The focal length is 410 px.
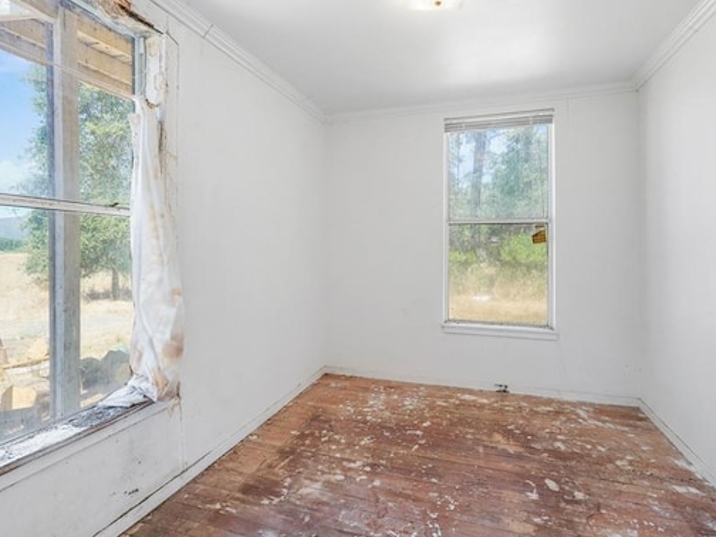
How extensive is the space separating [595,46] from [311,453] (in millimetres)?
3174

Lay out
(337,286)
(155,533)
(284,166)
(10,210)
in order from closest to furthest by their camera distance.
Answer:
(10,210), (155,533), (284,166), (337,286)

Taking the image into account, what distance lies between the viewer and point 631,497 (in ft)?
7.11

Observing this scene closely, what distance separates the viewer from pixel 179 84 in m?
2.15

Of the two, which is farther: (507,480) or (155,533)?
(507,480)

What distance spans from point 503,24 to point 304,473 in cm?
282

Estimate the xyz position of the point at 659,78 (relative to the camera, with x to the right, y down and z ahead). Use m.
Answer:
(2.06, -1.30, 2.96)

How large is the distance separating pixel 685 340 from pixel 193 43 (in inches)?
134

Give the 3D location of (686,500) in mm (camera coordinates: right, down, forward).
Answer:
(1636, 1162, 2154)

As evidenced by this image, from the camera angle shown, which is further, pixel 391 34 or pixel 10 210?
pixel 391 34

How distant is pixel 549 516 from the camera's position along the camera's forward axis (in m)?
2.00

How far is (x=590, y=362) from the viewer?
139 inches

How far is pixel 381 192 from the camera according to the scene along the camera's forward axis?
13.2 ft

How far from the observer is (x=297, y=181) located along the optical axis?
11.8 feet

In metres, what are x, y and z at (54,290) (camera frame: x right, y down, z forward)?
(-1.25, 0.09, 1.64)

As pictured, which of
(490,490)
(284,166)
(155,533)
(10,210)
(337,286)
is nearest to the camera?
(10,210)

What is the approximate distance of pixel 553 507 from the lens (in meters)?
2.07

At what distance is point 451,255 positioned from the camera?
3914mm

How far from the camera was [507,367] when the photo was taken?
3.71 metres

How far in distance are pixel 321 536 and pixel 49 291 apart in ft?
5.12

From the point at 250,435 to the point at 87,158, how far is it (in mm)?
1972

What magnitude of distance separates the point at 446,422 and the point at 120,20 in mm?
3102

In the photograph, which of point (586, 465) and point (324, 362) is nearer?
point (586, 465)
